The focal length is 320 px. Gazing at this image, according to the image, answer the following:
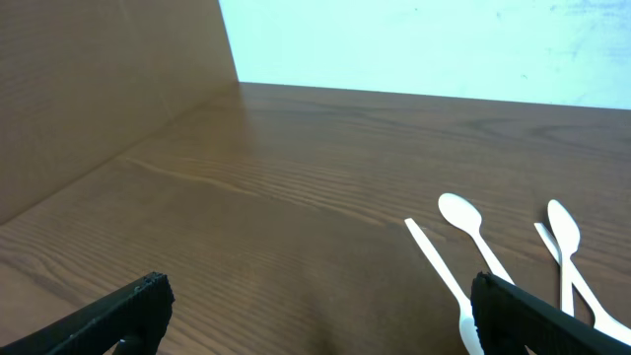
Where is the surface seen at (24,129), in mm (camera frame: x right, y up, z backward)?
(-380, 63, -409)

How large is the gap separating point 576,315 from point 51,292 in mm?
458

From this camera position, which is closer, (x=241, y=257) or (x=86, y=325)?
(x=86, y=325)

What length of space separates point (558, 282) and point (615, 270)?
5.1 centimetres

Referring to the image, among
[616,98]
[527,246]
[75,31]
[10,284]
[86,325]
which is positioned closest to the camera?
[86,325]

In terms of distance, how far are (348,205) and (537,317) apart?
0.983 feet

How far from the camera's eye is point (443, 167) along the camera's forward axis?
405mm

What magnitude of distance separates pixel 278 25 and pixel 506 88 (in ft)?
1.419

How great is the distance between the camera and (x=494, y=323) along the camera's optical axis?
8.3 centimetres

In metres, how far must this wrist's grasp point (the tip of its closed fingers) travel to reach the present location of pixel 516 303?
0.052

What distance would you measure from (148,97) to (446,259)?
537 mm

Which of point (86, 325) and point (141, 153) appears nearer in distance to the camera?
point (86, 325)

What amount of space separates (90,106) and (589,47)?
0.732m

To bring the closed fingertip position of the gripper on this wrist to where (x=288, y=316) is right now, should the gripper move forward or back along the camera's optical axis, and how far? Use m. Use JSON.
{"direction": "forward", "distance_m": 0.168}

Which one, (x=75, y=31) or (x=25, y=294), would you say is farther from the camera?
(x=75, y=31)

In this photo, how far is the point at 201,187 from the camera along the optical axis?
1.388 ft

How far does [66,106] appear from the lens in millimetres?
446

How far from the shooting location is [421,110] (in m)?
0.537

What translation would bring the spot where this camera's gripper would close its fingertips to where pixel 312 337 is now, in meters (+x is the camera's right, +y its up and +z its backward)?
(-0.003, -0.090, -0.151)

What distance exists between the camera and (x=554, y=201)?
317 millimetres

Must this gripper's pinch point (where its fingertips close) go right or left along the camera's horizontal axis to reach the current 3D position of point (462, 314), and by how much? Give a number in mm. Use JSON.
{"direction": "right", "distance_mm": 114}

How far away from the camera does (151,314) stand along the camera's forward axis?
0.285ft

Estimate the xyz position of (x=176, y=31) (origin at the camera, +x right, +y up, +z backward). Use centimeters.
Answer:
(-25.7, 26.9, -58.0)

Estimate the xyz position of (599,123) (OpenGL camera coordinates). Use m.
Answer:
(0.400, 0.077, -0.449)

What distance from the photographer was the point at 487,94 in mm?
543

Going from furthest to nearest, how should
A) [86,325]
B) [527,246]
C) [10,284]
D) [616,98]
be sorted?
[616,98], [10,284], [527,246], [86,325]

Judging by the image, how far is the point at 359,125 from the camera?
51.7 cm
